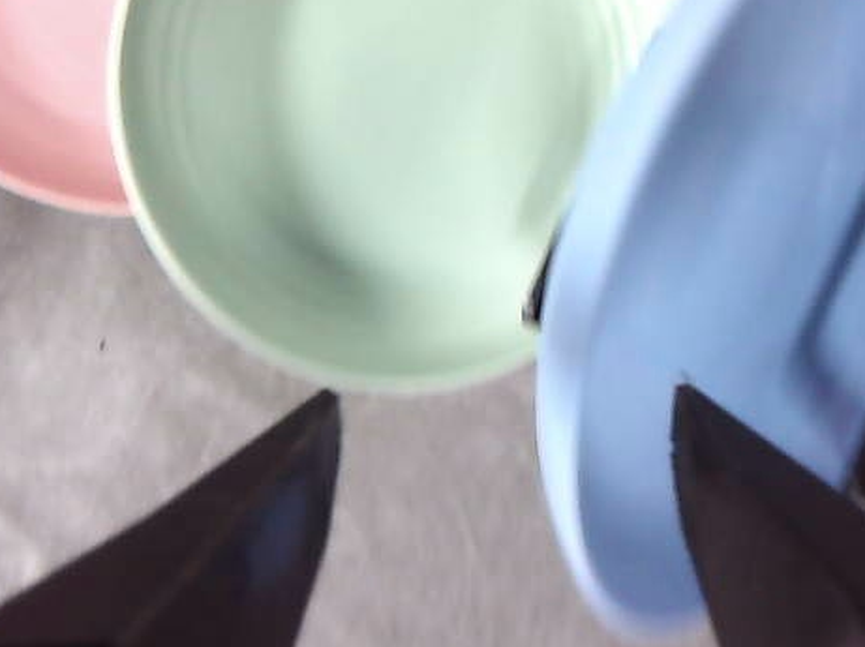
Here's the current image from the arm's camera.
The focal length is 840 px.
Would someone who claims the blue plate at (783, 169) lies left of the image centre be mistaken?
Yes
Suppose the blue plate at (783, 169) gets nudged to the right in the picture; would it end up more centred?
No
